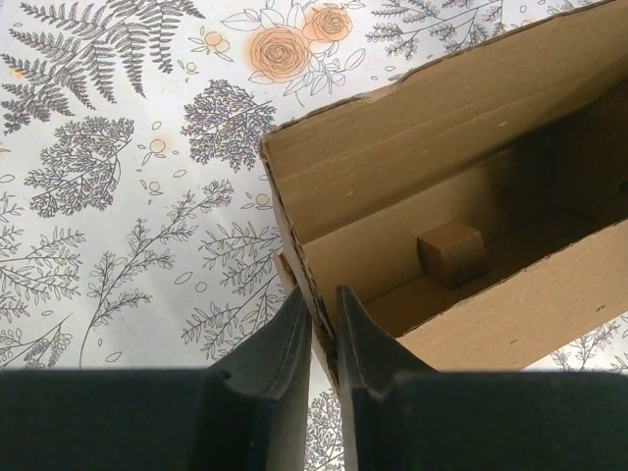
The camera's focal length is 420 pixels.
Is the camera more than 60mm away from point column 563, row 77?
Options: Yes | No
Yes
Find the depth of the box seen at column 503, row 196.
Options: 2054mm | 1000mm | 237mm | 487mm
237mm
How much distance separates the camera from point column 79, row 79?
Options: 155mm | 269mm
269mm
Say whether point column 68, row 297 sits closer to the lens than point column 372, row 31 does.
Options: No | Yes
Yes
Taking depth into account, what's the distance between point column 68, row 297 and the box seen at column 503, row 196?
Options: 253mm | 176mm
253mm
